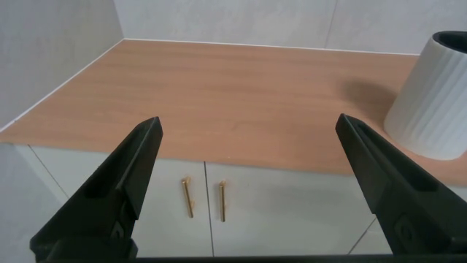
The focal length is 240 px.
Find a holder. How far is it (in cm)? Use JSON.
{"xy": [430, 95], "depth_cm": 41.9}
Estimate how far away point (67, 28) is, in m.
0.658
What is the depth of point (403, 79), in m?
0.720
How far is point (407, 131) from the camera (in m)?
0.472
